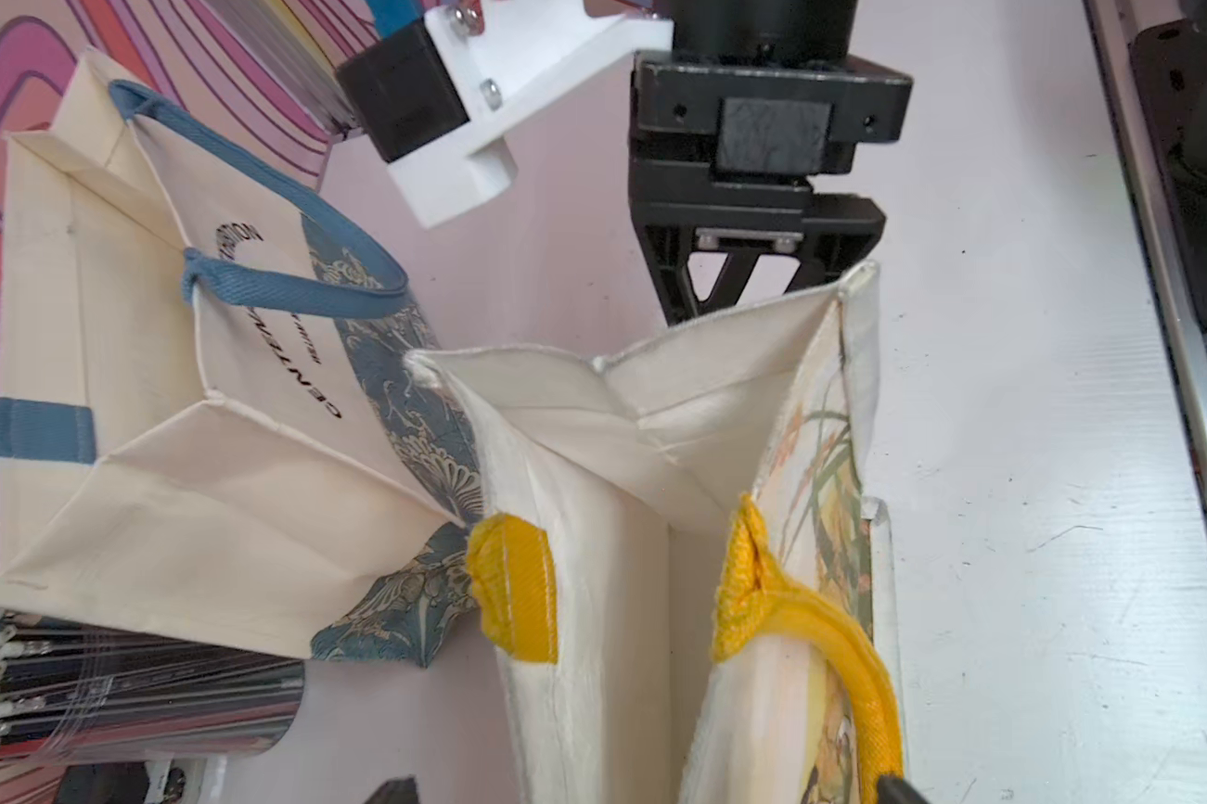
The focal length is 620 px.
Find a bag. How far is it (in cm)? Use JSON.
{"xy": [237, 487], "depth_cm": 26.7}
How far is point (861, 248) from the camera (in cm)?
18.2
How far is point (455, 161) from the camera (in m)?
0.185
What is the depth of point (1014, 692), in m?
0.314
